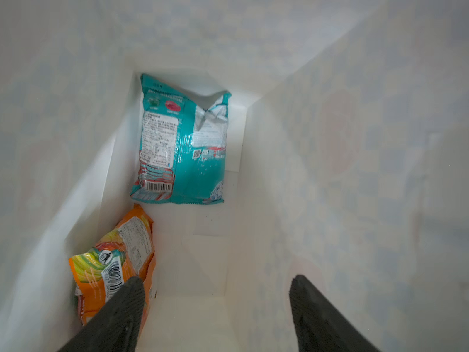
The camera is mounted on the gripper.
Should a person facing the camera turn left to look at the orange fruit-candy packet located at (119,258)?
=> No.
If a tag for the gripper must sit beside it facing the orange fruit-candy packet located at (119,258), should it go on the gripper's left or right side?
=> Left.
